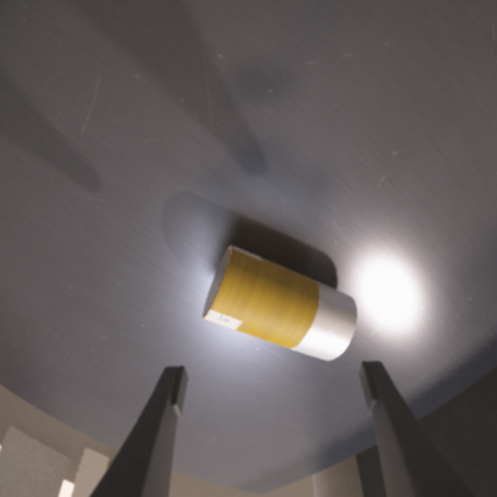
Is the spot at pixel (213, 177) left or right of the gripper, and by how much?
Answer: Left 0.9 inches
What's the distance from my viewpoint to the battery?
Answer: 4.8 inches
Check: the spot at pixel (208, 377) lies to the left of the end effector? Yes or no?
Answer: Yes
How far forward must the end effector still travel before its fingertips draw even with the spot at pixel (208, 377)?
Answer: 2.2 inches
